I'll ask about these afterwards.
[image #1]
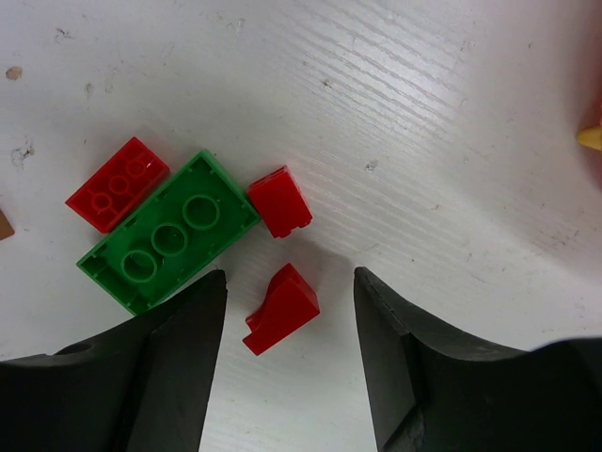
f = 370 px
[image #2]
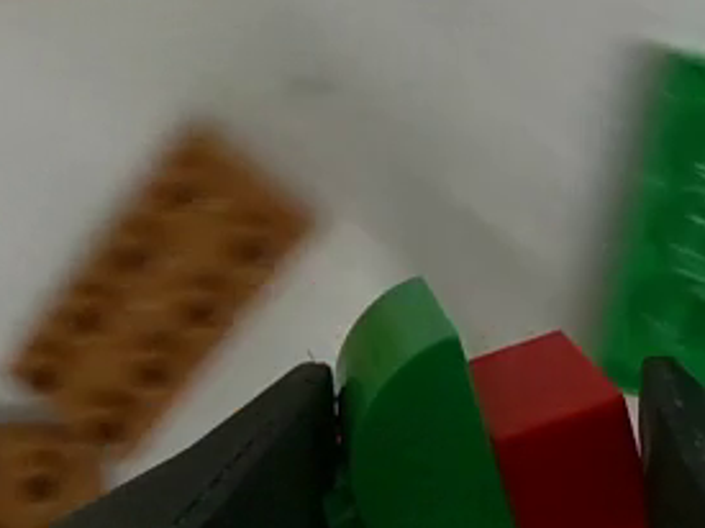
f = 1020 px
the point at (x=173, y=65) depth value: 8 inches.
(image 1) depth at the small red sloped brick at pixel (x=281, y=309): 6 inches.
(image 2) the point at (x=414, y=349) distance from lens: 5 inches.
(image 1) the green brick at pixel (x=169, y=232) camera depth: 5 inches.
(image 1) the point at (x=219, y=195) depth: 5 inches.
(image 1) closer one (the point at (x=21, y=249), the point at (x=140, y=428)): The point at (x=140, y=428).
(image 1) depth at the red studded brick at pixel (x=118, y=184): 5 inches.
